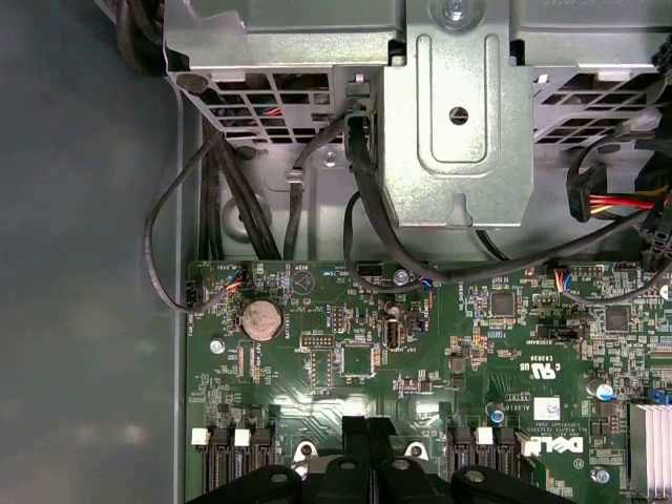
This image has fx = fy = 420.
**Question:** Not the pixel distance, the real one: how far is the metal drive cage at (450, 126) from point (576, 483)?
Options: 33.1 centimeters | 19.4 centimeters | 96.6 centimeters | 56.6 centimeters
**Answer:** 19.4 centimeters

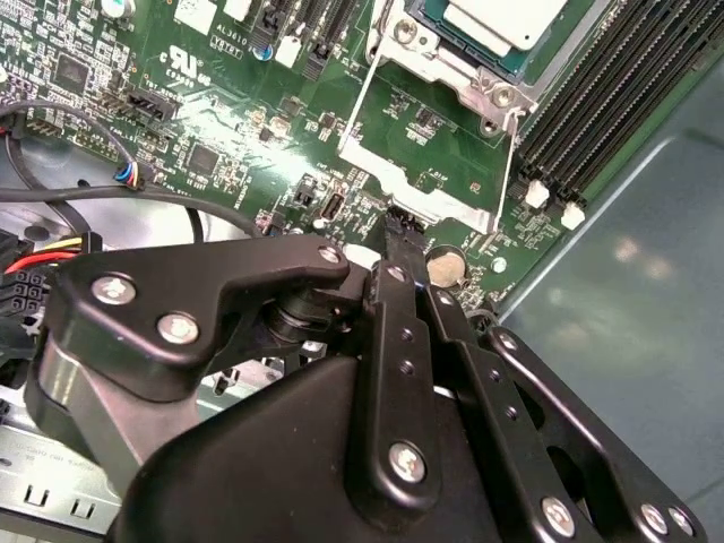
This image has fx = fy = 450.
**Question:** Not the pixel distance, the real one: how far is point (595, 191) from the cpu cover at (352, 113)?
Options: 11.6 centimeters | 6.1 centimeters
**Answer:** 11.6 centimeters

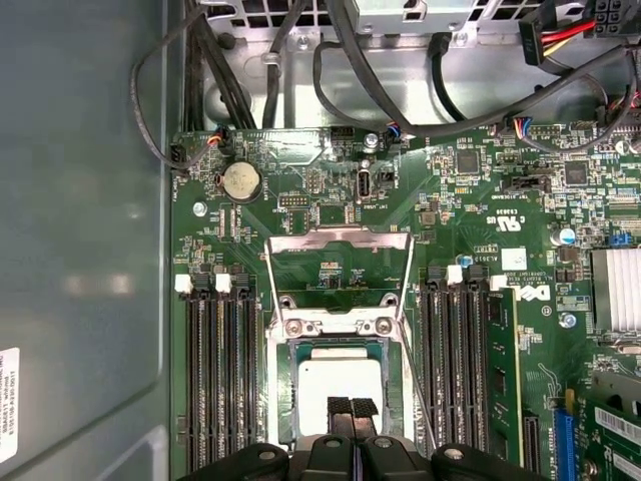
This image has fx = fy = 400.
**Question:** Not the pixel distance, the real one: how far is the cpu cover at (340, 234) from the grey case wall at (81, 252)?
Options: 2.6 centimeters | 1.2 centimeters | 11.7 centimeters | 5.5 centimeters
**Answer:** 11.7 centimeters

